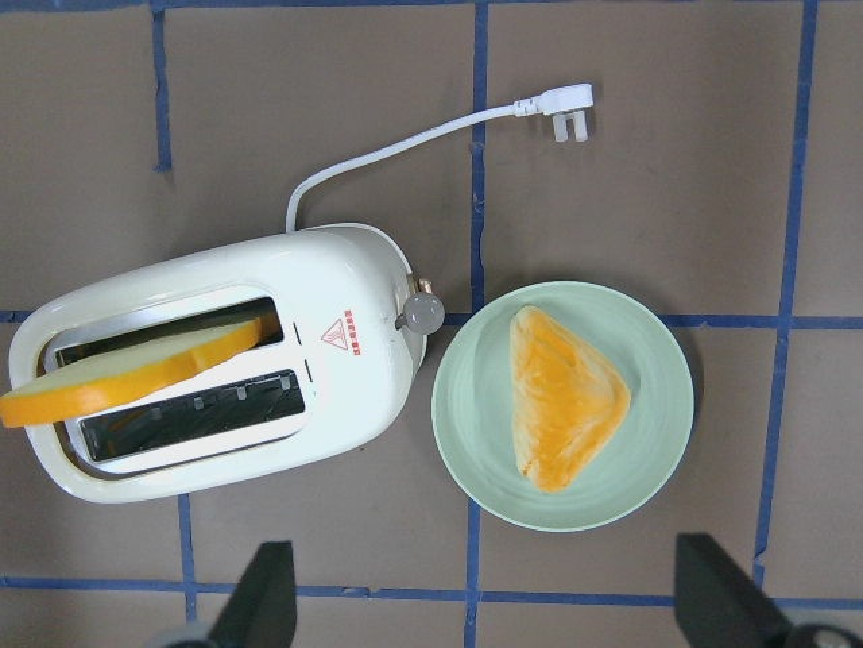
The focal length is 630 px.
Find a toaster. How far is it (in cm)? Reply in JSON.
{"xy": [321, 385], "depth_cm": 34.5}
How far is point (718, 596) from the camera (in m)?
0.124
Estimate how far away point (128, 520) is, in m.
0.537
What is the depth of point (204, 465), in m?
0.359
